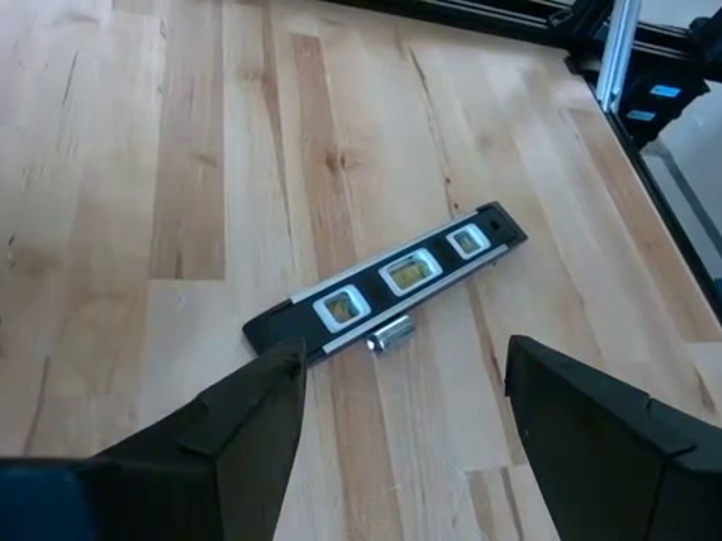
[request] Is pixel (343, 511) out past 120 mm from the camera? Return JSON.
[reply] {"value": true}
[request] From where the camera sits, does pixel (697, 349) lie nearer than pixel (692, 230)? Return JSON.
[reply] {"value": true}
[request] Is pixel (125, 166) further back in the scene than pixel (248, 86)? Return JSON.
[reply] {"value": false}
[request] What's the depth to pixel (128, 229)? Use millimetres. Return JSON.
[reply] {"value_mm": 299}
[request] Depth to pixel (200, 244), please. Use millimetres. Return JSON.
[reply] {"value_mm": 308}
